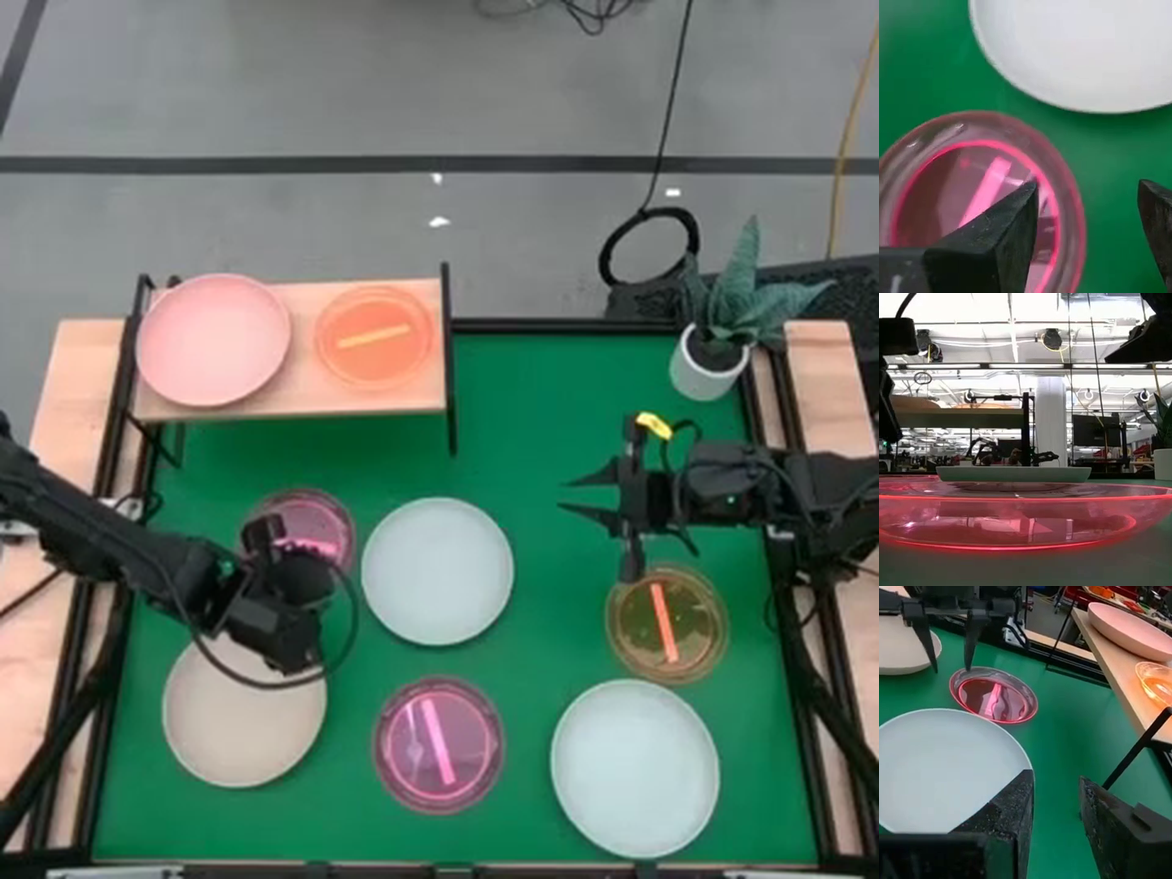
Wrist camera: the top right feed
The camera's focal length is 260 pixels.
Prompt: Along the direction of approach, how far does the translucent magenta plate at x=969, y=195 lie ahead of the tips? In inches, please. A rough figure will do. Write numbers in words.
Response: Three inches.

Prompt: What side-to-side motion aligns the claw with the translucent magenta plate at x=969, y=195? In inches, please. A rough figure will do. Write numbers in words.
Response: Left by three inches.

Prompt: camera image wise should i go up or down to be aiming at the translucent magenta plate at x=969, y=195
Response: Down.

